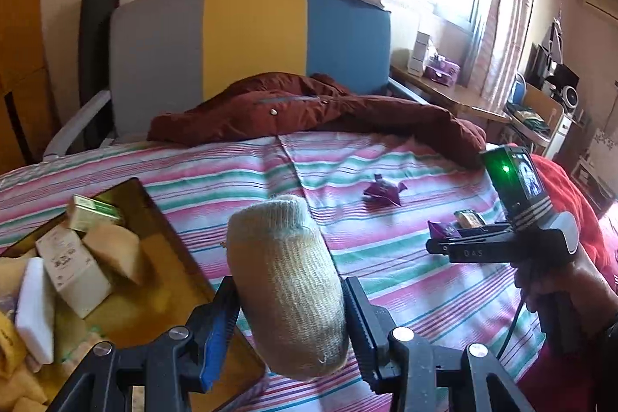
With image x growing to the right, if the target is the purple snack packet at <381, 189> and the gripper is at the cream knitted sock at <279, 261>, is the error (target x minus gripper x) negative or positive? positive
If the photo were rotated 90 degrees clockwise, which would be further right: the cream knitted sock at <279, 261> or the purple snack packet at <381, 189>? the purple snack packet
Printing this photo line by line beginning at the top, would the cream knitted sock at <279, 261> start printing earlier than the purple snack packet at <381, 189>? no
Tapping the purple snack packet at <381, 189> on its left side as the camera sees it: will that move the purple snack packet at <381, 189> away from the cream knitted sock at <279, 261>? yes
